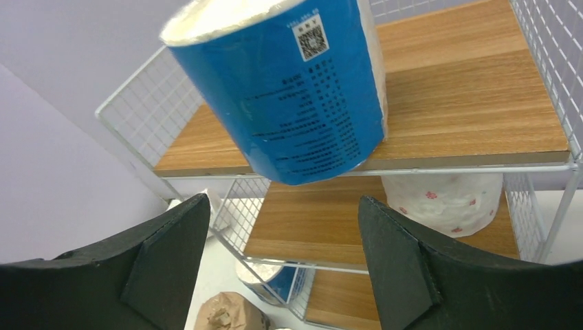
Operator: Gripper needs to line up with the pink-dotted white roll at pixel (450, 202). Right or left?
Robot: right
Operator: In the wrist camera image, does the blue-wrapped paper towel roll at pixel (280, 58) need to be moved right or left to be at the pink-dotted white roll at pixel (450, 202)?
Robot: right
Operator: In camera depth, does carrying the pink-dotted white roll at pixel (450, 202) to the blue-wrapped paper towel roll at pixel (280, 58) take it farther from the lens or closer to the lens?
Robot: closer
Operator: Is the pink-dotted white roll at pixel (450, 202) located up or down from the blue-wrapped paper towel roll at pixel (280, 58), as seen in the picture?
Robot: down
